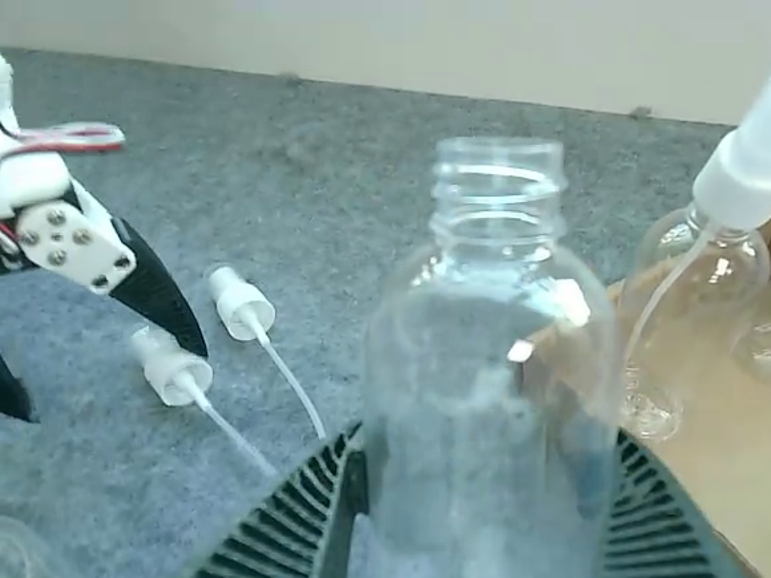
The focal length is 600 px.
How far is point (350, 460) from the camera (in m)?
0.12
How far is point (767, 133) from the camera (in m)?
0.14
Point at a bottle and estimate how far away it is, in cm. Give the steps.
Position in the image: (701, 266)
Endpoints: (669, 214), (770, 269)
Span in the image = √((770 - 669)² + (269 - 214)²) = 115 px
Real span ≈ 3.5 cm
Distance from the camera = focal length · real span / span in the image = 600 · 3.5 / 115 = 18.3 cm
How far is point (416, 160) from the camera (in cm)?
39.5
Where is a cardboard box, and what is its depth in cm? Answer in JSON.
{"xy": [766, 475], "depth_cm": 23.1}
